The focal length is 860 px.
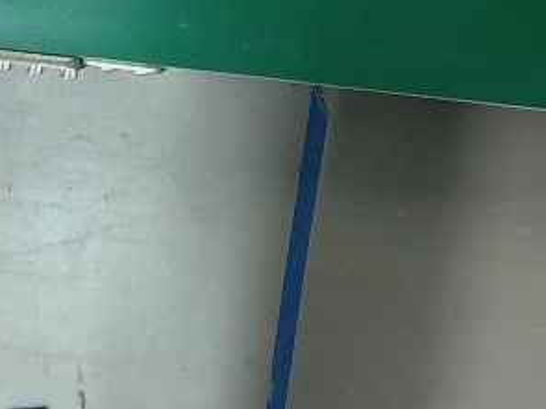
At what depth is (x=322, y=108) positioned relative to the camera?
429mm

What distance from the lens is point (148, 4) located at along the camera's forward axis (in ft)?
1.137

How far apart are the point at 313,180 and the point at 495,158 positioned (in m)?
0.093

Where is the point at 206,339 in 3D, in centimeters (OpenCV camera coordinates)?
(-3.5, 7.0, 45.7)

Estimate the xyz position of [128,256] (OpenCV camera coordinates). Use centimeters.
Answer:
(-7.4, 2.6, 44.5)

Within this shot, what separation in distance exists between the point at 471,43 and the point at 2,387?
297 millimetres

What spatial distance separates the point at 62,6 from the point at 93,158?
0.342ft

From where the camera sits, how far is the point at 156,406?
46.5cm

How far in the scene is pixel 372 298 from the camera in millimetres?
454

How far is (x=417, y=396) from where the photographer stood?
467mm

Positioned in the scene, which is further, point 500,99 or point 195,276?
point 195,276

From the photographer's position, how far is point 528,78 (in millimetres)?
358

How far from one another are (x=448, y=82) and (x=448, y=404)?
19.3cm

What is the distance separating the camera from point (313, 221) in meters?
0.443

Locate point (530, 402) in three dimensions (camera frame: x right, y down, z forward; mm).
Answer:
(136, 104, 469)

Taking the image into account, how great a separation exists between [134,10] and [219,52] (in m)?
0.039

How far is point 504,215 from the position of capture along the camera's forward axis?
0.445 m

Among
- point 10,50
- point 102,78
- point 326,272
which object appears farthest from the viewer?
point 326,272

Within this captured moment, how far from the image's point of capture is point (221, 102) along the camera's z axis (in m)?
0.427

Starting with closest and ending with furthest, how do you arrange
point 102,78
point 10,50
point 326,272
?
point 10,50
point 102,78
point 326,272

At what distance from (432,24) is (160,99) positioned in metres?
0.145

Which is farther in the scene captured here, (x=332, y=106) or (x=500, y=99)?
(x=332, y=106)

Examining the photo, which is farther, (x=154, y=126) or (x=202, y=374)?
(x=202, y=374)
